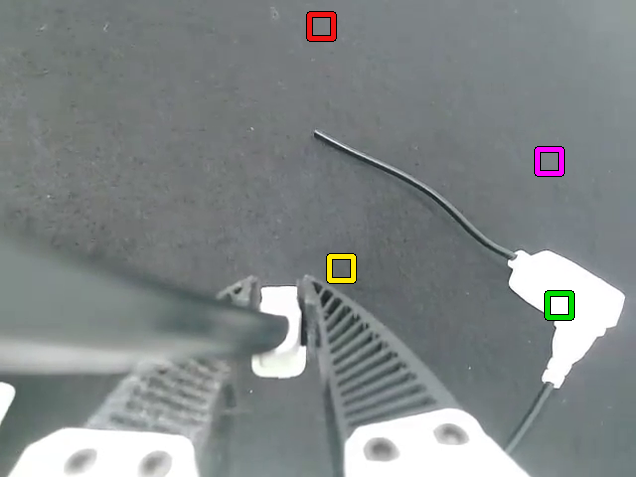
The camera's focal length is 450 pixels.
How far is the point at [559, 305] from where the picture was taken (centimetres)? 23.3 centimetres.
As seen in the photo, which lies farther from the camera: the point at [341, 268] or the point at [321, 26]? The point at [321, 26] is further away.
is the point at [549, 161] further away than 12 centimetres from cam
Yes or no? yes
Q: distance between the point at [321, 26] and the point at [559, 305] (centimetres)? I get 21.2 centimetres.
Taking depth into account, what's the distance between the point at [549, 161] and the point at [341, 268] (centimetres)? That's roughly 15.4 centimetres.
